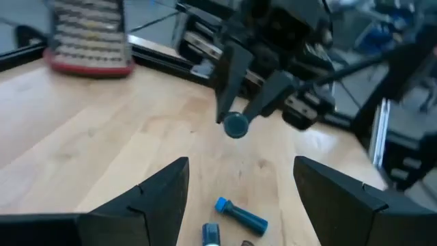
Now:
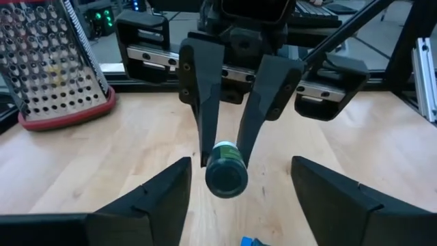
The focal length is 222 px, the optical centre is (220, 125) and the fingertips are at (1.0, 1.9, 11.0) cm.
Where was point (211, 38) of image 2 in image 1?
[245, 47]
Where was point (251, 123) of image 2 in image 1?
[251, 111]
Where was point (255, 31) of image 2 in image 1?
[275, 53]
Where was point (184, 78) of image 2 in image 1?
[220, 67]
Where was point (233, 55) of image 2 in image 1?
[255, 63]
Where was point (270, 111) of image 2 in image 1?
[265, 109]
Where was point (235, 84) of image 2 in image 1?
[248, 83]
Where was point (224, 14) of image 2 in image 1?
[258, 34]
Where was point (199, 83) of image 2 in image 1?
[230, 73]
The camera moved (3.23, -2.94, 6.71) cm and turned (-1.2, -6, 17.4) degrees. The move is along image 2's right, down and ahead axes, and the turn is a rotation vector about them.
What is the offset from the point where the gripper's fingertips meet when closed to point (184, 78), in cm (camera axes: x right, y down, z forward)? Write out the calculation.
Same point in image 1: (220, 67)
Lens distortion: small
Corrected for the turn = (220, 67) rotated by (1.2, 6, -17.4) degrees = (225, 61)
Parallax in x = 225 - 184 = 41 px
Pixels from centre = 225 - 220 = 5 px
Depth = (focal length * move right - pixels from centre * move ahead) / parallax = (222 * 3.23 - 5 * 6.71) / 41 = (717.06 - 33.55) / 41 = 683.51 / 41 = 16.7 cm
Right of the camera = (x - centre x) * depth / focal length = (184 - 220) * 16.7 / 222 = -2.7 cm
Down from the camera = (y - centre y) * depth / focal length = (78 - 125) * 16.7 / 222 = -3.5 cm
From the fingertips = (right, down, depth) - fingertips = (-2.7, -3.5, 16.7) - (1.0, 1.9, 11.0) = (-3.7, -5.4, 5.7) cm
If I closed now, would that point be between the fingertips? no
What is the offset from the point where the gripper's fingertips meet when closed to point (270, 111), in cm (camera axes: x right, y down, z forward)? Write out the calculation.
Same point in image 1: (265, 109)
Lens distortion: small
Corrected for the turn = (265, 109) rotated by (1.2, 6, -17.4) degrees = (282, 87)
Parallax in y = 87 - 111 = -24 px
Pixels from centre = 87 - 125 = -38 px
Depth = (focal length * move down - pixels from centre * move ahead) / parallax = (222 * (-2.94) - (-38) * 6.71) / (-24) = (-652.68 - (-254.98)) / (-24) = -397.7 / (-24) = 16.6 cm
Right of the camera = (x - centre x) * depth / focal length = (270 - 220) * 16.6 / 222 = 3.7 cm
Down from the camera = (y - centre y) * depth / focal length = (111 - 125) * 16.6 / 222 = -1.0 cm
From the fingertips = (right, down, depth) - fingertips = (3.7, -1.0, 16.6) - (1.0, 1.9, 11.0) = (2.7, -2.9, 5.6) cm
If I closed now, would that point be between the fingertips? no
